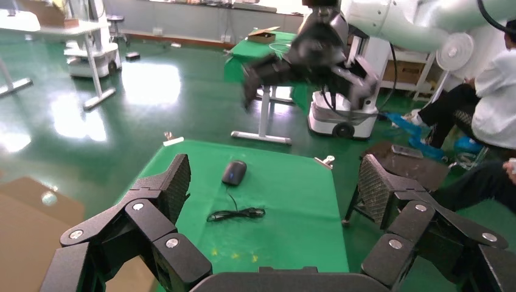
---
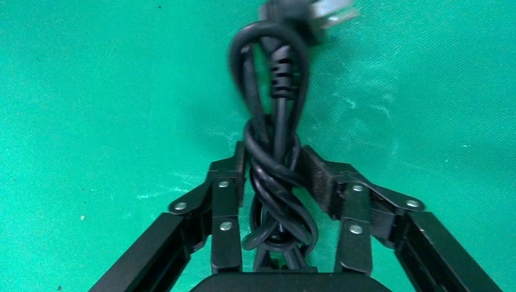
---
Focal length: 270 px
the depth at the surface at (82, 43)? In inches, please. 6.6
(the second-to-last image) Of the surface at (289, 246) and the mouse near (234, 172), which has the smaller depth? surface at (289, 246)
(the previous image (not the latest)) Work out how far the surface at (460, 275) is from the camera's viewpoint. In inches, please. 3.7
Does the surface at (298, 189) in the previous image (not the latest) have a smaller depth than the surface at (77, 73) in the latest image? No
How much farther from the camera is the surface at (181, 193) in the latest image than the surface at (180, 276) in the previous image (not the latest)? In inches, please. 4.0
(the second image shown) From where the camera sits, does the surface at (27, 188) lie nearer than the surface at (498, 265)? No
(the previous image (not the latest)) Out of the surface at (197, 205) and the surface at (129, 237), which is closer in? surface at (129, 237)
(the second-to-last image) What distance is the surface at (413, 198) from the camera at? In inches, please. 4.5
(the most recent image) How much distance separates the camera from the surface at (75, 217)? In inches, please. 7.6
